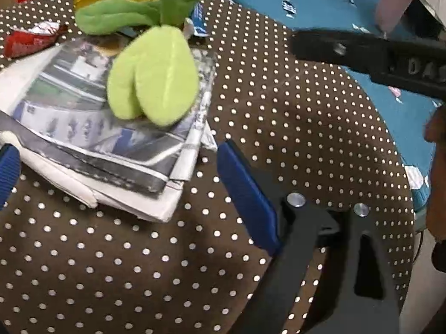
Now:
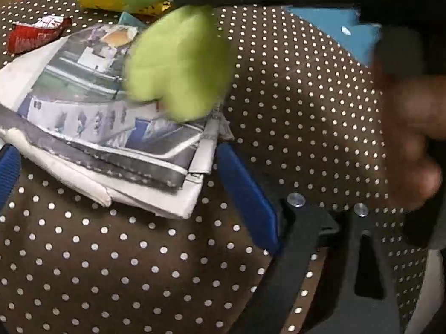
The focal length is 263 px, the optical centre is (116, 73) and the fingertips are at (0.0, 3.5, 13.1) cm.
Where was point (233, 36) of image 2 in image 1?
[224, 47]
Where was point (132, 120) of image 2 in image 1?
[119, 128]
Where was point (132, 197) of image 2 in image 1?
[116, 200]
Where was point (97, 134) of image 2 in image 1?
[86, 140]
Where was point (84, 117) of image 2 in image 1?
[74, 123]
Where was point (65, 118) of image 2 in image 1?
[56, 123]
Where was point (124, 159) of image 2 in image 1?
[110, 165]
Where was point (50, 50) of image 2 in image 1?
[45, 58]
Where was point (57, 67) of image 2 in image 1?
[51, 75]
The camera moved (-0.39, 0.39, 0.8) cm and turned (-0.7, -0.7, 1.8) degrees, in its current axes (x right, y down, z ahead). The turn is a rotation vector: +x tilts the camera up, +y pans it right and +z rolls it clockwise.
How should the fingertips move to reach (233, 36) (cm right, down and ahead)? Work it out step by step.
Same point in image 1: (224, 47)
Lens distortion: too large to triangulate
Estimated depth ≈ 23.4 cm
Right of the camera ≈ 11.2 cm
Down from the camera ≈ -3.6 cm
Offset = (right, down, depth) − fingertips = (11.2, -3.6, 23.4) − (0.0, 3.5, 13.1) = (11.2, -7.1, 10.3) cm
Between the fingers? no
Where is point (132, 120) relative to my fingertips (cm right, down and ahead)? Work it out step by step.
Same point in image 1: (119, 128)
Lens distortion: small
With the camera's turn undone = (119, 128) rotated by (0.7, 0.7, -1.8) degrees = (124, 124)
Parallax in x = 124 − 132 = -8 px, too small to triangulate
Estimated depth ≈ 12.8 cm
Right of the camera = (x − centre x) × depth / focal length = (132 − 116) × 12.8 / 263 = 0.8 cm
Down from the camera = (y − centre y) × depth / focal length = (120 − 73) × 12.8 / 263 = 2.3 cm
Offset = (right, down, depth) − fingertips = (0.8, 2.3, 12.8) − (0.0, 3.5, 13.1) = (0.8, -1.2, -0.3) cm
Between the fingers? maybe
